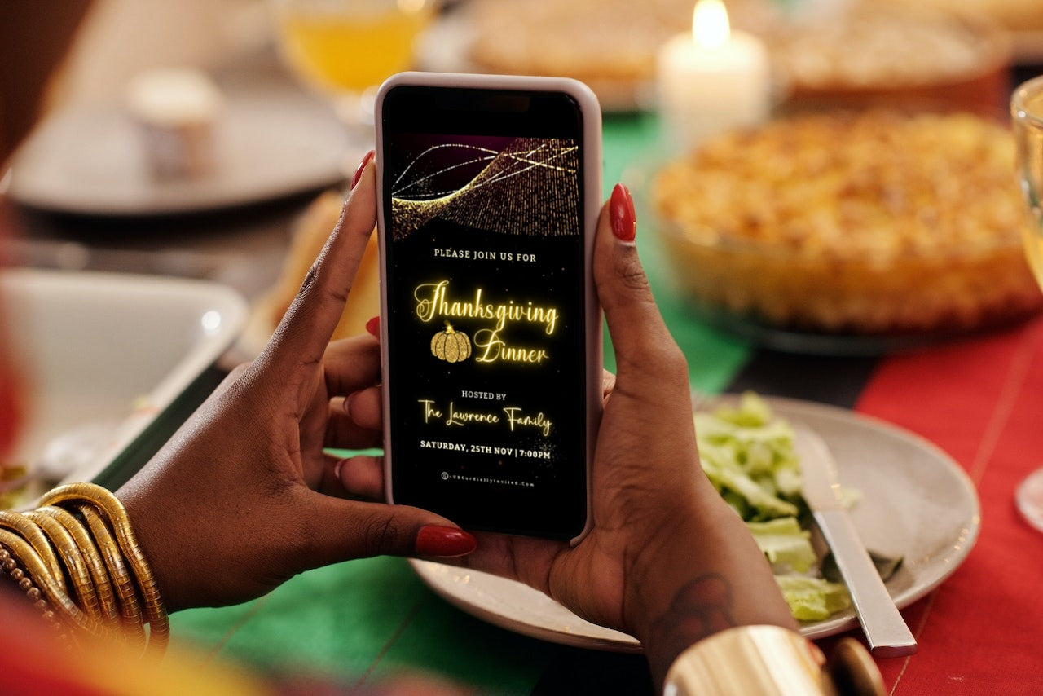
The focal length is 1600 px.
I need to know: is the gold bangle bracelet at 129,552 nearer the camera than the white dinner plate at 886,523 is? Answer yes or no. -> yes
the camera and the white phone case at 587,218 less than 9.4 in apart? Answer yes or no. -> no
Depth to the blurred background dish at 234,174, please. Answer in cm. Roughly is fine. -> 117 cm
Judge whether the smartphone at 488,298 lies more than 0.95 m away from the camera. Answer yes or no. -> no
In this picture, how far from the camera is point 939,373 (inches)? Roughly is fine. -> 34 in
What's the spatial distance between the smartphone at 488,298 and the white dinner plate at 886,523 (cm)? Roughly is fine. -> 21 cm
